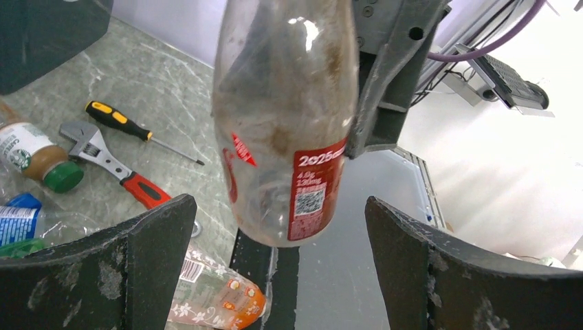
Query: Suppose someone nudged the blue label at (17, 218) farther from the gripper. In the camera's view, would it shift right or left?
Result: left
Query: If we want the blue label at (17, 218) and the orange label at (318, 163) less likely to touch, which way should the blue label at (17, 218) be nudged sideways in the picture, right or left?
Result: left
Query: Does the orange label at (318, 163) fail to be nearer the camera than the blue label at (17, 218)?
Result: no
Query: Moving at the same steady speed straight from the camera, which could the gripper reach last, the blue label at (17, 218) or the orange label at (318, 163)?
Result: the blue label
